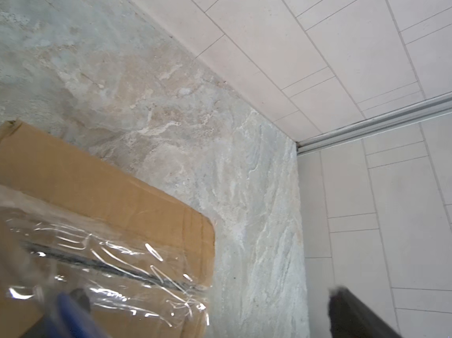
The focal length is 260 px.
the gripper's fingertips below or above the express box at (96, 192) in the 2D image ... below
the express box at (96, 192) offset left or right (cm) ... left 7
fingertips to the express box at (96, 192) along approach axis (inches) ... 3
